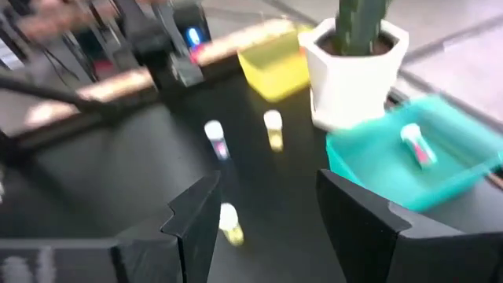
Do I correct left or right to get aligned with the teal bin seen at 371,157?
Right.

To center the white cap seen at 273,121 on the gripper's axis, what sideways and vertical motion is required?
Right 2.5 centimeters, then down 5.6 centimeters.

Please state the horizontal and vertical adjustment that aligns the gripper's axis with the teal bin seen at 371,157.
Right 17.2 centimeters, then down 10.5 centimeters.

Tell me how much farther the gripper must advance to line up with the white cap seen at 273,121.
28.1 centimeters.

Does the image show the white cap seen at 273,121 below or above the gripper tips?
Above.

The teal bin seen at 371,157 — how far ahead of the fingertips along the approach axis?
25.6 centimeters.

